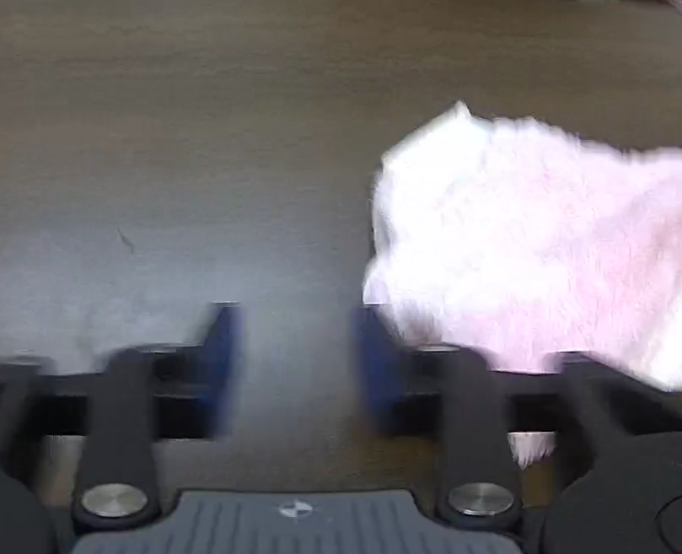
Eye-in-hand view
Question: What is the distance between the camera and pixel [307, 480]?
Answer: 0.212 m

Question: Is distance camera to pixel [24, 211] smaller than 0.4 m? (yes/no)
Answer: yes

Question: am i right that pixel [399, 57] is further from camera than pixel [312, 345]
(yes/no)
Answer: yes

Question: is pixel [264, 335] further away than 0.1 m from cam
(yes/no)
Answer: yes

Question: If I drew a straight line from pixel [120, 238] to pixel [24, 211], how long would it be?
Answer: 0.056 m

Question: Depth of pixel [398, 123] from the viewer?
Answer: 0.382 m

